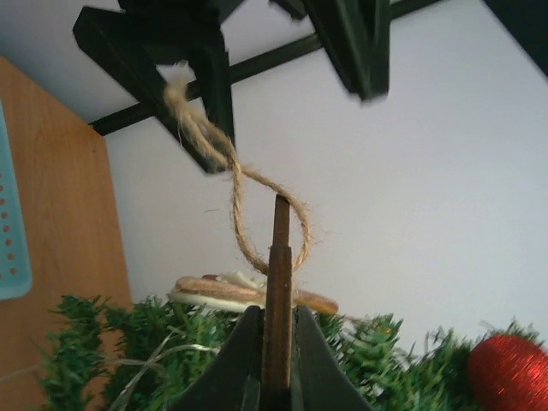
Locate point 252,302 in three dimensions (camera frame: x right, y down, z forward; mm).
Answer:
(-15, 67, 227)

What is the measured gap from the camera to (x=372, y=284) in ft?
2.02

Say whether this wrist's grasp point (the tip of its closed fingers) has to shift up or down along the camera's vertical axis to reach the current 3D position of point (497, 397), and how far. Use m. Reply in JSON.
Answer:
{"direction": "down", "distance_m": 0.074}

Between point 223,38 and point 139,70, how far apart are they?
0.06 meters

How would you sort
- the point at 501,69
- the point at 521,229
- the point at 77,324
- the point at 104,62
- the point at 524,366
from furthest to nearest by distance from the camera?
the point at 501,69 → the point at 521,229 → the point at 77,324 → the point at 524,366 → the point at 104,62

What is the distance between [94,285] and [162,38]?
52.4 cm

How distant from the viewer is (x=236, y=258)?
0.67 metres

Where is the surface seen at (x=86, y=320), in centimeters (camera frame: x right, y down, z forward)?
(-13.8, 8.6, 24.3)

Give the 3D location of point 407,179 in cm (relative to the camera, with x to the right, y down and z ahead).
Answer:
(26.5, -4.9, 66.3)

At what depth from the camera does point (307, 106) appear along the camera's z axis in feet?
2.46

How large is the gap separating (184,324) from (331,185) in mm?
523

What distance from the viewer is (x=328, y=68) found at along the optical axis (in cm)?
77.0

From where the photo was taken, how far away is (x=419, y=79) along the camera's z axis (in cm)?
72.3

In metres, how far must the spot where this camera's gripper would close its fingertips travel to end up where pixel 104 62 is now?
0.12

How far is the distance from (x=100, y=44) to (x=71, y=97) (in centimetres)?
72.0

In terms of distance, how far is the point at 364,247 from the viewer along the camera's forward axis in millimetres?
638

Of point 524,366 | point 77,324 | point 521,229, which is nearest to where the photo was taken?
point 524,366

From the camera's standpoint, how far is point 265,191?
0.70m

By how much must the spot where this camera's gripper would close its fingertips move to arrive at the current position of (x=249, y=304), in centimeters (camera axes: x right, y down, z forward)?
(-1.8, 3.5, 13.0)

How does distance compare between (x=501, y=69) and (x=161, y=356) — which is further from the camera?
(x=501, y=69)

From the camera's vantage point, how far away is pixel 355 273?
2.054 ft

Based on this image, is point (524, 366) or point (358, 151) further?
point (358, 151)

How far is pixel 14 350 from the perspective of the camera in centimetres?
37.7

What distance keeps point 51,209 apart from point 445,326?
0.68 metres

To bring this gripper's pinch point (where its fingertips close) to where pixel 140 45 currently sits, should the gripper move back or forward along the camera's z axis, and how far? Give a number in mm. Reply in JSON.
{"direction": "forward", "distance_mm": 39}

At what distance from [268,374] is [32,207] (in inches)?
21.31

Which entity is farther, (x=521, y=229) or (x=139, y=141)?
(x=139, y=141)
